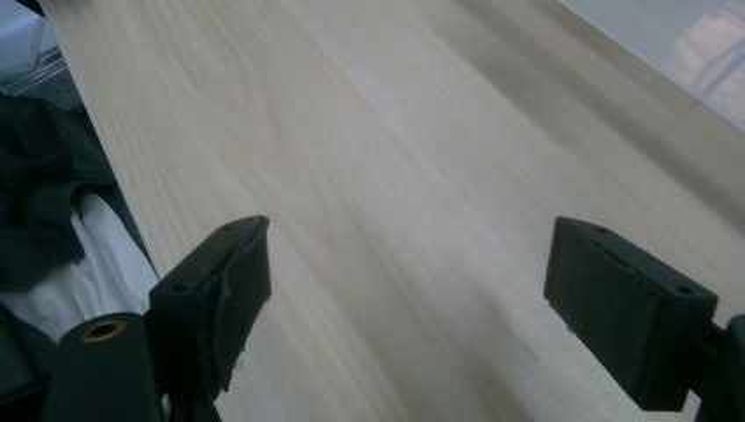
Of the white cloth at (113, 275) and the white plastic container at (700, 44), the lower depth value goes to the white plastic container.
